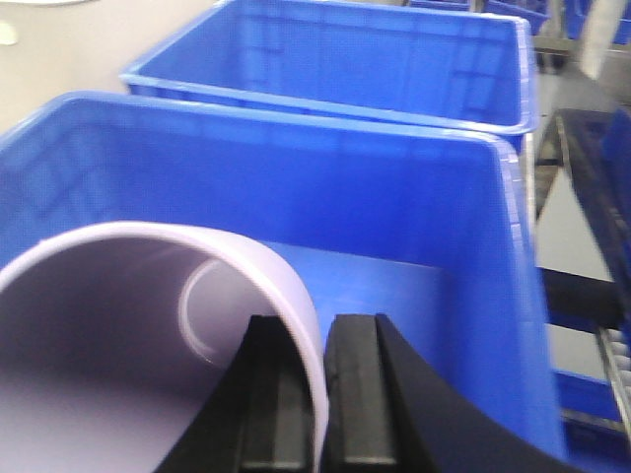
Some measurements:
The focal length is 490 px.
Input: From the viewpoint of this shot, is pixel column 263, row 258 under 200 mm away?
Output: yep
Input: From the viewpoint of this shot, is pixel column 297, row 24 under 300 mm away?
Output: nope
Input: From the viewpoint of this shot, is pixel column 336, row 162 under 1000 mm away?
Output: yep
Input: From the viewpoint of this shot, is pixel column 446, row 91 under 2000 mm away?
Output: yep
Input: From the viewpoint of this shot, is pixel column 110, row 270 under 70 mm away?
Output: nope
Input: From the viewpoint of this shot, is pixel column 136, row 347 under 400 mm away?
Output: yep
